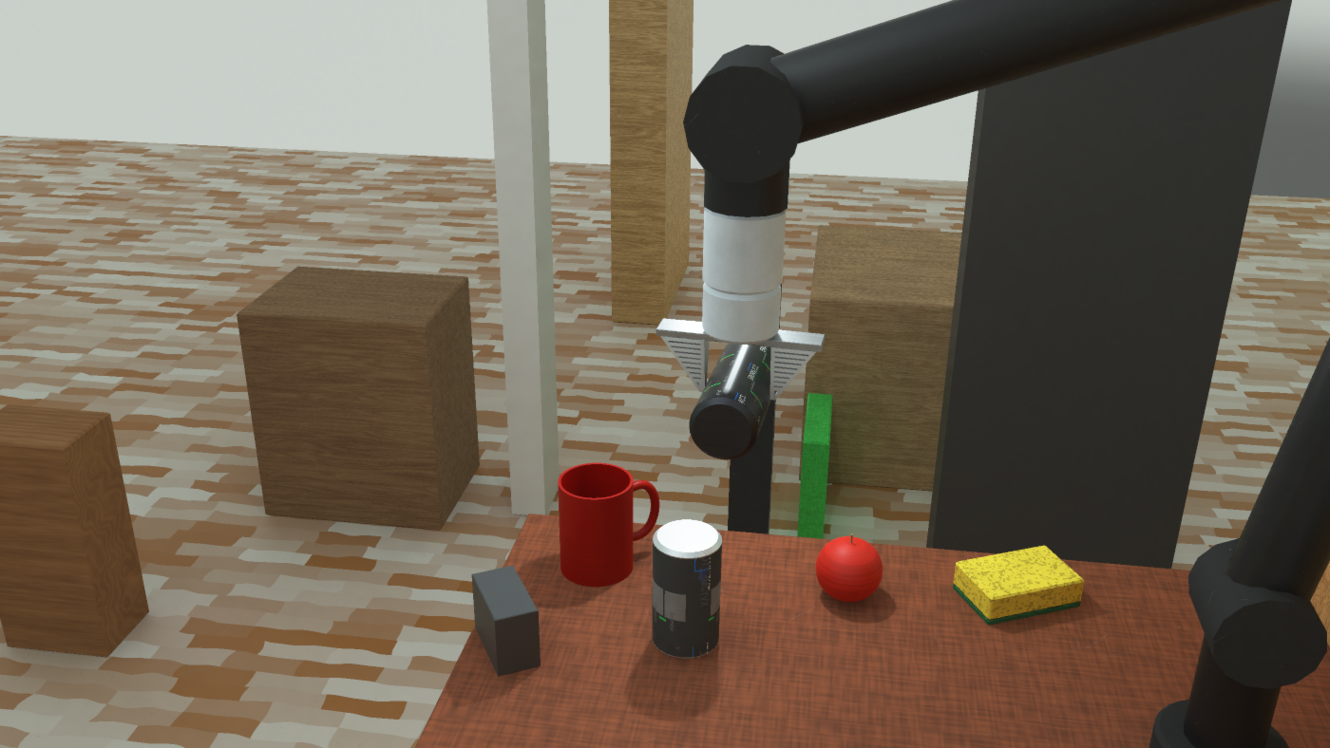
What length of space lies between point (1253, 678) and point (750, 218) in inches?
21.14

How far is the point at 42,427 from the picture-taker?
2.093 meters

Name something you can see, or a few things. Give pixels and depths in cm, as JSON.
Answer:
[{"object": "block", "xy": [506, 620], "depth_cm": 113.7}, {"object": "sponge", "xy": [1017, 585], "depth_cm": 124.8}]

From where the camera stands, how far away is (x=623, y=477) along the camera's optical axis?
51.70 inches

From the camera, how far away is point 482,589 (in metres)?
1.177

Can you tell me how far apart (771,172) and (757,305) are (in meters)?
0.110

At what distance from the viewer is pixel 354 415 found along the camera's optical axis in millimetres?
2520

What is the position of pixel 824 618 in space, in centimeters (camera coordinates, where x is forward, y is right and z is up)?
(124.9, 16.3, -25.0)

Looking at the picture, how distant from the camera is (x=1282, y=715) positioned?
1119 mm

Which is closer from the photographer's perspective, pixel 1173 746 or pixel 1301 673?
pixel 1301 673

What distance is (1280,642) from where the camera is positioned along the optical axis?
94.4 centimetres

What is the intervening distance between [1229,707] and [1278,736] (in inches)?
3.48

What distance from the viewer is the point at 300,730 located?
2.033 metres

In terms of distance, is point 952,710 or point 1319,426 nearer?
point 1319,426

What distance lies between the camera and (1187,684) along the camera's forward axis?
1158mm

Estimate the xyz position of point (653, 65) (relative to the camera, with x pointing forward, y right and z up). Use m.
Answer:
(3.370, -0.033, 0.852)

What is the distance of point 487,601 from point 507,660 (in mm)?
58

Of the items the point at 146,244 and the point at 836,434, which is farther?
the point at 146,244
